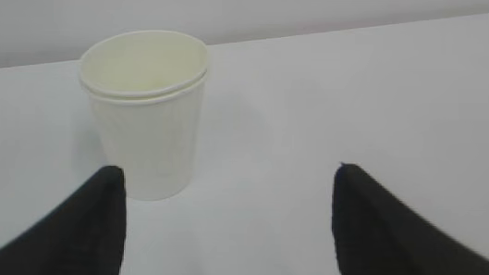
How broad is the paper cup @ x=146, y=113 in centimetres? A rough figure will do. Write numbers in words.

Six centimetres.

What's the camera depth reading for the paper cup @ x=146, y=113 in centimetres? A rough figure will do. Write numbers in words.

Twenty-four centimetres.

